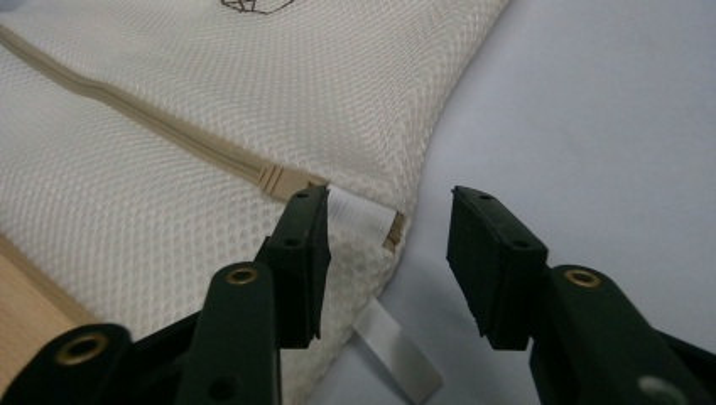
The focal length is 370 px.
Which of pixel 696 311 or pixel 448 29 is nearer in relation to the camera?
pixel 696 311

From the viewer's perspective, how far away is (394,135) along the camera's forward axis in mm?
132

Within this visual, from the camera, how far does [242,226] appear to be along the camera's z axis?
0.387 ft

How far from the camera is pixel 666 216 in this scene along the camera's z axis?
4.70 inches

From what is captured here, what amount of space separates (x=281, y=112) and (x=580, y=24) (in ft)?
0.473

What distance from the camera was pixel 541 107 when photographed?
149mm

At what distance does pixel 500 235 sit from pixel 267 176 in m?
0.083

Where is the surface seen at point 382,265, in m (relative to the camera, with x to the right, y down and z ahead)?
(0.008, 0.018, 0.106)

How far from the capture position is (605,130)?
0.456 feet

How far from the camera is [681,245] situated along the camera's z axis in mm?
114

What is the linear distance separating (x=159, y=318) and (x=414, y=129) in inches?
4.03

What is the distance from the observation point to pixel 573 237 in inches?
4.73

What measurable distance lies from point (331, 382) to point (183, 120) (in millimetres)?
124

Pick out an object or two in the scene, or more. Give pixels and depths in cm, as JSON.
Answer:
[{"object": "white tag", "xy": [397, 350], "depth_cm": 11.4}]

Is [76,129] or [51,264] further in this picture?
[76,129]

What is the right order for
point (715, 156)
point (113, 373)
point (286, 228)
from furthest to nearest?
point (715, 156), point (286, 228), point (113, 373)

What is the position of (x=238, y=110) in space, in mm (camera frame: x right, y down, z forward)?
(-49, -39, 152)

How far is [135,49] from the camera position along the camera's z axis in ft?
0.668
